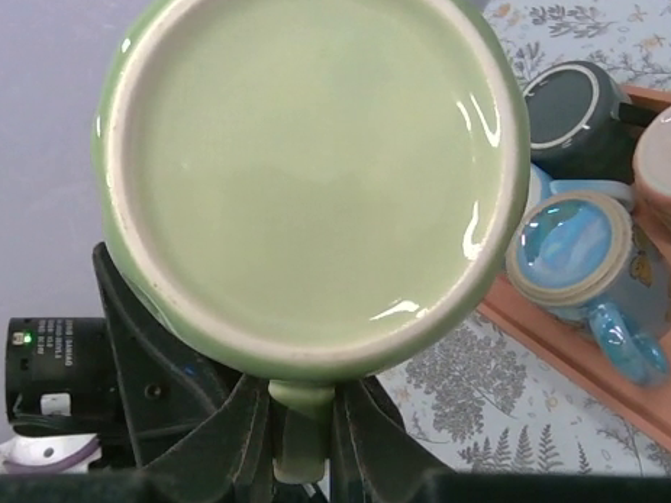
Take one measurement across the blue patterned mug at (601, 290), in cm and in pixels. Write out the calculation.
Physical span ≈ 7.4 cm
Endpoints: (572, 327), (646, 235)
Apparent span = √((646 - 572)² + (327 - 235)²) = 118 px
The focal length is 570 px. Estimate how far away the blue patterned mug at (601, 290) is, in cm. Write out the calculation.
Distance = focal length · physical span / apparent span = 570 · 7.4 / 118 = 35.7 cm
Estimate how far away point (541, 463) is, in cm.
47.1
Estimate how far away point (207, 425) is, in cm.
9.9
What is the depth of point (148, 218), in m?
0.097
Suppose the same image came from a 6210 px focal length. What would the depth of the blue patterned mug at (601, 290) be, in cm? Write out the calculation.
Distance = focal length · physical span / apparent span = 6210 · 7.4 / 118 = 389.4 cm
